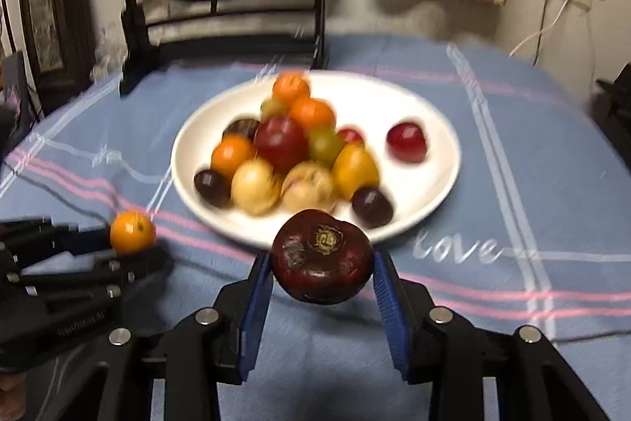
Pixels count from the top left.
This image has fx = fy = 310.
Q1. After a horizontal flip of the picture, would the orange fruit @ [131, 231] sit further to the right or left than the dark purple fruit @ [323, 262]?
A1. Right

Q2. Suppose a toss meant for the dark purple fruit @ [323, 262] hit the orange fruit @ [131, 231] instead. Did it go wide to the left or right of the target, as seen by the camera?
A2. Left

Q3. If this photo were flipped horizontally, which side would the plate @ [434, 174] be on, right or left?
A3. Left

